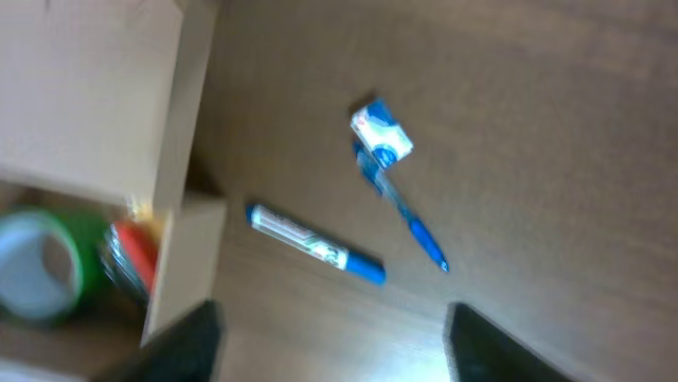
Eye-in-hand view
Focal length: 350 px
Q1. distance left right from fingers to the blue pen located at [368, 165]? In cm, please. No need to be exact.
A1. My estimate is 3 cm right.

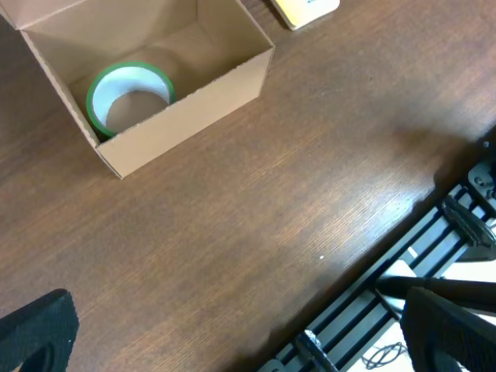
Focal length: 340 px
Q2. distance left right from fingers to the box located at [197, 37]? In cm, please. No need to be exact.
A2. My estimate is 6 cm left.

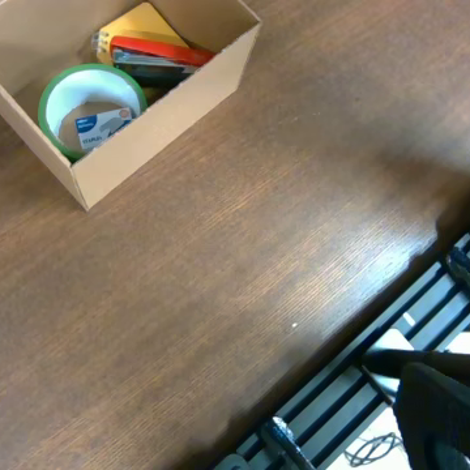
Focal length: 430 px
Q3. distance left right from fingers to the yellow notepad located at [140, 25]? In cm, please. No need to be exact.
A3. My estimate is 5 cm left.

